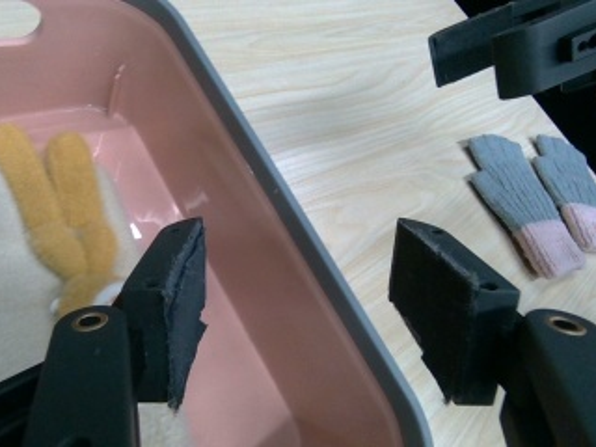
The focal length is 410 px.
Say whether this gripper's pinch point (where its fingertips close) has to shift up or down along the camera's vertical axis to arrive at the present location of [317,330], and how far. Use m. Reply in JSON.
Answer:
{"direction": "down", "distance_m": 0.041}

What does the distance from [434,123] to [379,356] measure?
12.85 inches

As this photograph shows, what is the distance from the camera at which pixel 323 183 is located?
0.32 meters

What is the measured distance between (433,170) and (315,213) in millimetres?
153

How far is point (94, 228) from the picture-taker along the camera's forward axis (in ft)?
0.61

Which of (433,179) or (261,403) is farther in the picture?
(433,179)

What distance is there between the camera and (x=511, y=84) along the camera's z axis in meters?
0.15

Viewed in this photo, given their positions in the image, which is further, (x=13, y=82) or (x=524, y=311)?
(x=524, y=311)

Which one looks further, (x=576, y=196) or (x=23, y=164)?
(x=576, y=196)

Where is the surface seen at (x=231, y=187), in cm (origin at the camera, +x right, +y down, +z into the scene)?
(-3.3, -1.8, 19.9)

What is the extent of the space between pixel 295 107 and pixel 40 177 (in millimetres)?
212

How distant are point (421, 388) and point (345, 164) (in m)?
0.18

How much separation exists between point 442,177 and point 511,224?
77 millimetres

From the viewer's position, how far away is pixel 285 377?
21.5 centimetres

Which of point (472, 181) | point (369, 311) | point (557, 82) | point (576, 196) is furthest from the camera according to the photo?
point (576, 196)

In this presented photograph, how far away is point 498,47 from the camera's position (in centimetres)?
14.9

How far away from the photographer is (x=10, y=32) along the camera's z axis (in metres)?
0.24

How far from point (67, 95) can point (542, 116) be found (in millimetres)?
574

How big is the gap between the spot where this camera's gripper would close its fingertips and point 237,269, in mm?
110

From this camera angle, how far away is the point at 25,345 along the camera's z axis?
139 millimetres

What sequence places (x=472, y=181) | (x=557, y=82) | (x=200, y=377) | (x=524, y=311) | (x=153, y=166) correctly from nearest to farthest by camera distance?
(x=557, y=82) → (x=200, y=377) → (x=153, y=166) → (x=524, y=311) → (x=472, y=181)

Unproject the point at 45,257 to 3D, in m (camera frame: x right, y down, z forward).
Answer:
(-0.106, 0.015, 0.161)

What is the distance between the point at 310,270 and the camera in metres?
0.18

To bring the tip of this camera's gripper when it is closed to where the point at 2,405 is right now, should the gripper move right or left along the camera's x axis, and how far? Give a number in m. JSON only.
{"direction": "left", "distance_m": 0.043}

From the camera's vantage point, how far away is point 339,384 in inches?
7.23

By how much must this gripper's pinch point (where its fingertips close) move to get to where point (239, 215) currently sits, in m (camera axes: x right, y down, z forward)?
(-0.030, -0.012, 0.087)

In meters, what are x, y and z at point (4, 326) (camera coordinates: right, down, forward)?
(-0.109, 0.038, 0.140)
